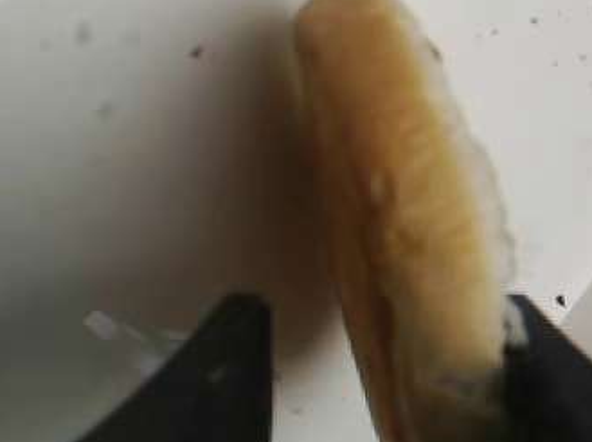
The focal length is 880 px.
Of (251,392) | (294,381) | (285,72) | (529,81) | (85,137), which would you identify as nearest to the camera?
(251,392)

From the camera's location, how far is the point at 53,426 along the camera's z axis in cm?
14.7

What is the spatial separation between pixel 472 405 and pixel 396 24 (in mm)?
50

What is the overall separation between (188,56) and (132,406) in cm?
6.7

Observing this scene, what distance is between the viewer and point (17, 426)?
143 millimetres

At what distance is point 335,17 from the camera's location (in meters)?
0.12

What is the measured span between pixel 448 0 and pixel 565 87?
5.6cm

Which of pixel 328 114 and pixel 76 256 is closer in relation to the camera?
pixel 328 114

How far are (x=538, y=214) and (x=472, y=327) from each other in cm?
13.5

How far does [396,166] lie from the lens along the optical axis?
106 millimetres

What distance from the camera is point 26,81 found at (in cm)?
12.5

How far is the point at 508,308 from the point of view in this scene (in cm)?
10.7

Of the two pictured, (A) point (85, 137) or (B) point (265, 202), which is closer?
(A) point (85, 137)

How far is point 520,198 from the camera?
220 millimetres

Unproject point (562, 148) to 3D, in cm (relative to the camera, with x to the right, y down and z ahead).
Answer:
(7.0, -1.9, 22.6)

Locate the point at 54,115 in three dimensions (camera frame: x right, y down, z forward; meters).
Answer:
(-0.034, -0.015, 0.129)

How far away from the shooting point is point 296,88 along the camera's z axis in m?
0.16

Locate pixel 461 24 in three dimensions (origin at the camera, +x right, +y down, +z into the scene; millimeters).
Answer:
(35, -42, 183)

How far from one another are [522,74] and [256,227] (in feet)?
0.27

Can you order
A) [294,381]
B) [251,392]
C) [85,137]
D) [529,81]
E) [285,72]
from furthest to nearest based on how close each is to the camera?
[529,81] > [294,381] > [285,72] > [85,137] > [251,392]

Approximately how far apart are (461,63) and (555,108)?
0.143 ft

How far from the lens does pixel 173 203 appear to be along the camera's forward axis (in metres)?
0.15
